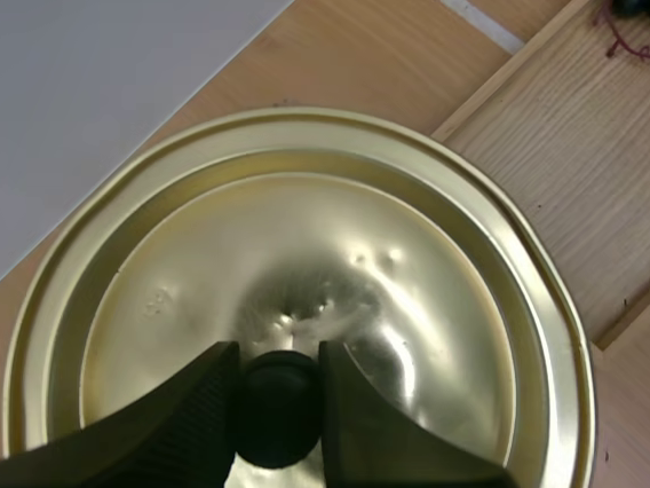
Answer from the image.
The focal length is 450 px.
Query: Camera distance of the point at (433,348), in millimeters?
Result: I'd estimate 140 millimeters.
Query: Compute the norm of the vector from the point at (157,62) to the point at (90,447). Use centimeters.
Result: They're about 31.3 centimeters apart.
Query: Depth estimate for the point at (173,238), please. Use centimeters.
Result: The point at (173,238) sits about 14.6 centimeters away.
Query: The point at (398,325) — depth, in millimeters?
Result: Close to 142 millimeters.
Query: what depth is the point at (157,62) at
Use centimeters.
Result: Looks like 32.2 centimeters.
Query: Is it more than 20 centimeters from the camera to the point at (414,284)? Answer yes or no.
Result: No.
